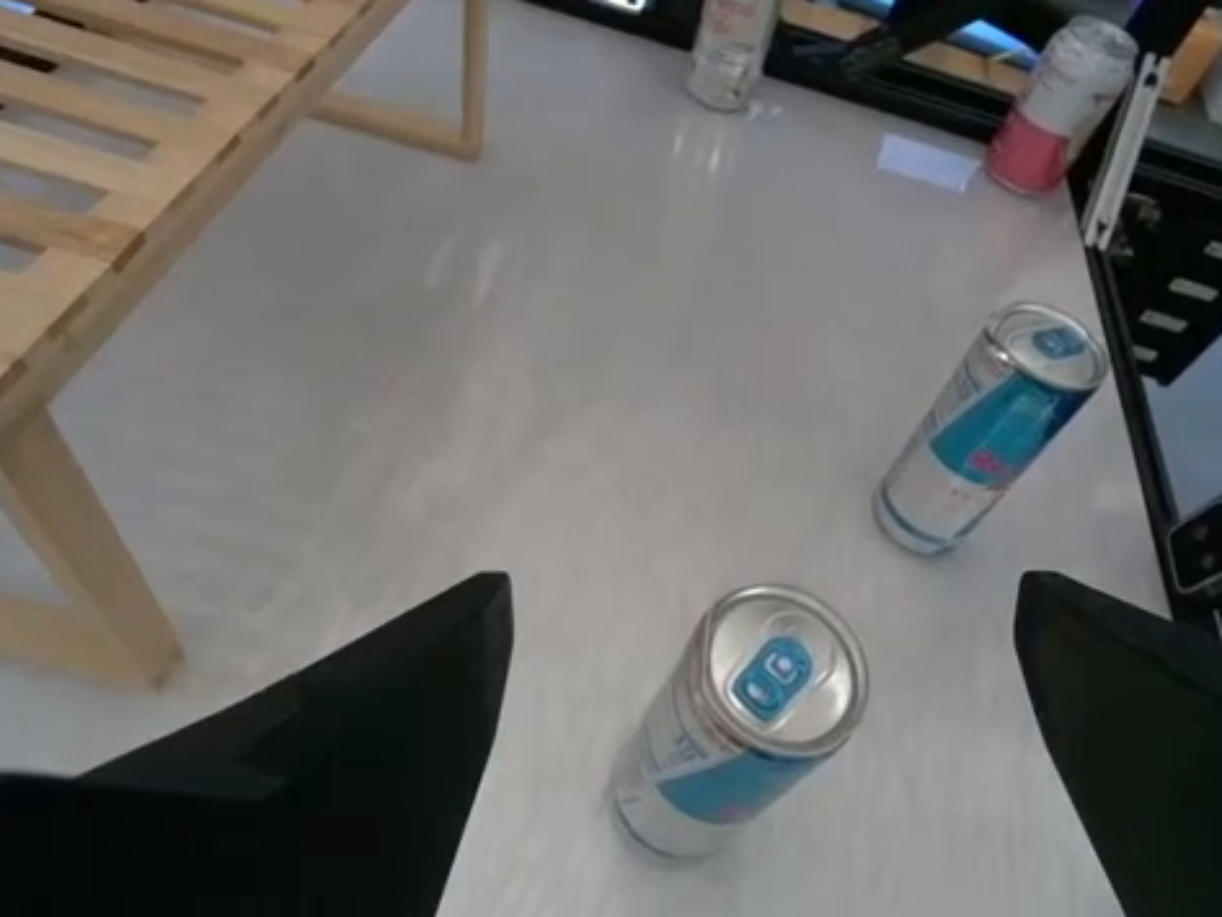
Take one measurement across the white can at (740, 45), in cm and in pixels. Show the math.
True span ≈ 5.2 cm
Opposite edges: (697, 33), (764, 52)
Apparent span = √((764 - 697)² + (52 - 33)²) = 70 px
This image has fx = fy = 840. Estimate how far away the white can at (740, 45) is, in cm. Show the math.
Depth = focal length × true span / apparent span = 840 × 5.2 / 70 = 62.4 cm
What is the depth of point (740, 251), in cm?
55.6
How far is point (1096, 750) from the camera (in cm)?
8.7
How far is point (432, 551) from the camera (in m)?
0.38
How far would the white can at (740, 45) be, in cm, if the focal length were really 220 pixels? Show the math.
Depth = focal length × true span / apparent span = 220 × 5.2 / 70 = 16.3 cm
